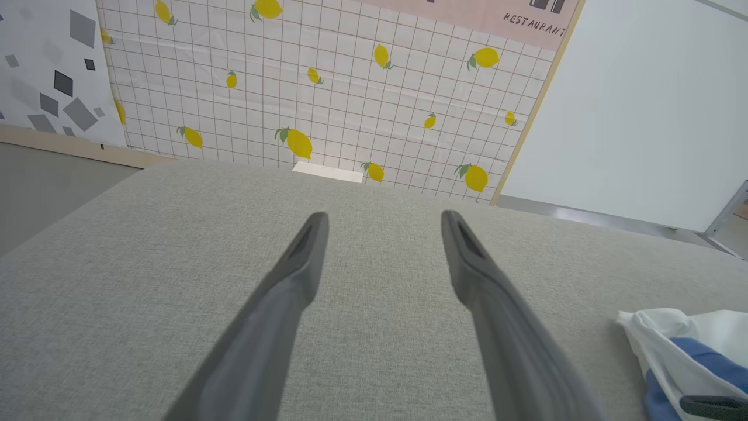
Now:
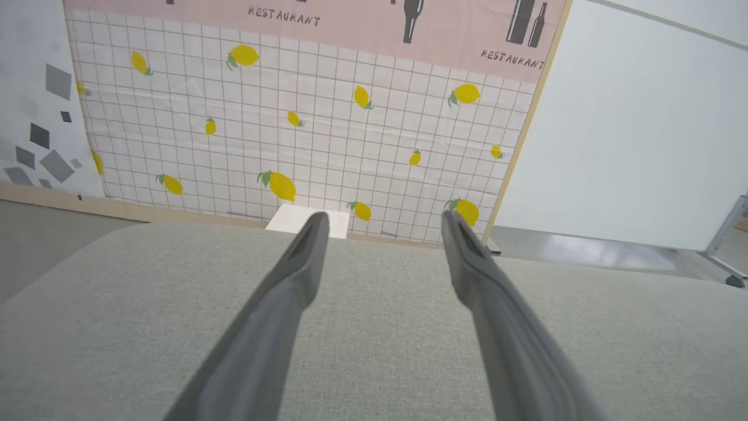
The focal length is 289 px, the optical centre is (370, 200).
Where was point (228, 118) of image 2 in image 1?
[248, 72]
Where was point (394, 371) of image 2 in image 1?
[419, 278]
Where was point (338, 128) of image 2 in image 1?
[357, 87]
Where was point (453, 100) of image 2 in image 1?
[472, 64]
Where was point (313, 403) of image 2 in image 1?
[354, 293]
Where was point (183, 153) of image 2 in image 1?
[204, 106]
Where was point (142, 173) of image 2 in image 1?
[164, 124]
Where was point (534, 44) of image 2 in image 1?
[557, 10]
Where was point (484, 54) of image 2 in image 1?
[506, 17]
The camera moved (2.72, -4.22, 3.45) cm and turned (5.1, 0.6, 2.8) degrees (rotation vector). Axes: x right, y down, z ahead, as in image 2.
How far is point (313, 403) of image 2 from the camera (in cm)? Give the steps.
Match in image 1: (354, 293)
Lens distortion: small
With the camera's turn undone = (354, 293) rotated by (-5.1, -0.6, -2.8) degrees = (356, 323)
Shift in y = 323 - 403 = -80 px
Pixels from centre = 323 - 200 = 123 px
Depth = (focal length * move down - pixels from centre * move ahead) / shift = (289 * (-4.22) - 123 * 3.45) / (-80) = (-1219.58 - 424.35) / (-80) = -1643.93 / (-80) = 20.5 cm
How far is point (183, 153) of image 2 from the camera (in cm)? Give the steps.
Match in image 1: (204, 106)
Lens distortion: small
With the camera's turn undone = (204, 106) rotated by (-5.1, -0.6, -2.8) degrees = (200, 141)
Shift in x = 200 - 183 = 17 px
Pixels from centre = 200 - 370 = -170 px
Depth = (focal length * move right - pixels from centre * move ahead) / shift = (289 * 2.72 - (-170) * 3.45) / 17 = (786.08 - (-586.5)) / 17 = 1372.58 / 17 = 80.7 cm
